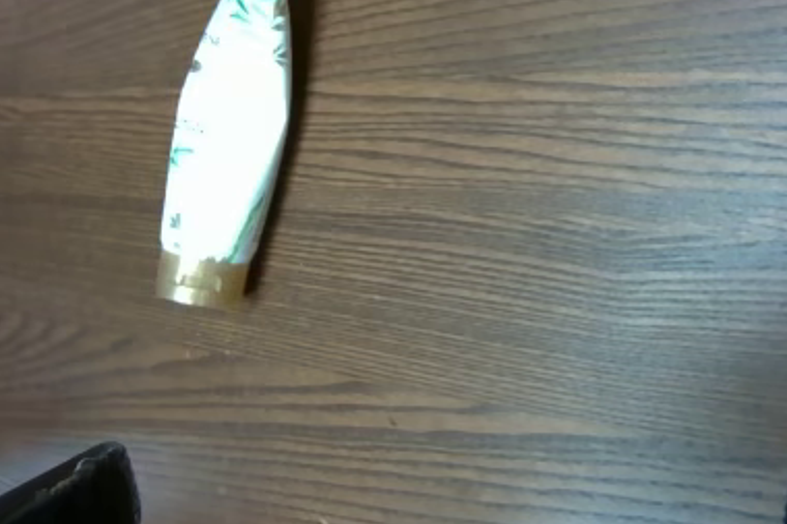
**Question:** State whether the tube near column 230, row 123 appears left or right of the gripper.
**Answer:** Left.

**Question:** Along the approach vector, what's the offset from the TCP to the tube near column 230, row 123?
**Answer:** The tube near column 230, row 123: 28.1 cm.

